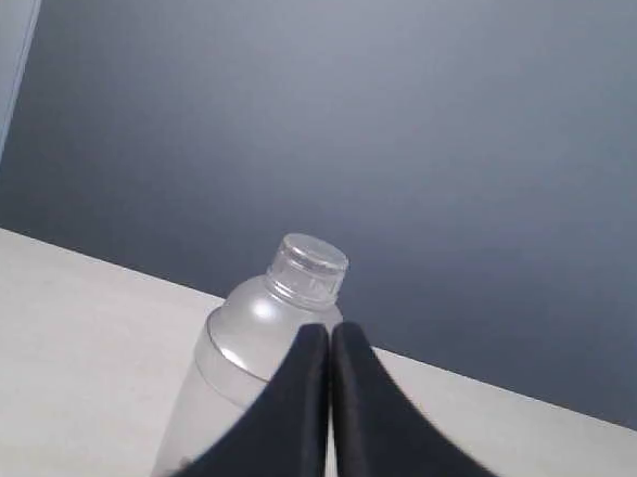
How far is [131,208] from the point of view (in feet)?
3.277

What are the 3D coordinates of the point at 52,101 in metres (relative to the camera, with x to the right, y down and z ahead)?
(-0.461, -0.239, 0.934)

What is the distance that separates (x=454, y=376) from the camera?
2.642ft

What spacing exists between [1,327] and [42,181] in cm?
55.7

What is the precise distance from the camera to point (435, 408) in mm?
689

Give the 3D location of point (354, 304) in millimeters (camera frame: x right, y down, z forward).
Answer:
(73, 133, 1084)

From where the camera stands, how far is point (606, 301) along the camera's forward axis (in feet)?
3.651

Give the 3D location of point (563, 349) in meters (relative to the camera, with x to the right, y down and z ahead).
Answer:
(0.520, 0.235, 1.144)

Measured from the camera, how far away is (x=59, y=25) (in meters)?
0.897

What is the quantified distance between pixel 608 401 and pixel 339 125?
85.5cm

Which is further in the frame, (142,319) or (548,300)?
(548,300)

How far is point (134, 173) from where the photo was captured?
0.979m

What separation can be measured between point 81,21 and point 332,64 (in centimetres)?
42.6

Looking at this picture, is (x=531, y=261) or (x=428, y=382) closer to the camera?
(x=428, y=382)

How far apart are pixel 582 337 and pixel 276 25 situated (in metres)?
0.881

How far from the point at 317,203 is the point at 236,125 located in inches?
8.18

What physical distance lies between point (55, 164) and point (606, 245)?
1060 mm

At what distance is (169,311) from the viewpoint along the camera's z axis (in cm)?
64.6

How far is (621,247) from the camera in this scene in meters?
1.075

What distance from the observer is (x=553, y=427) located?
777 millimetres
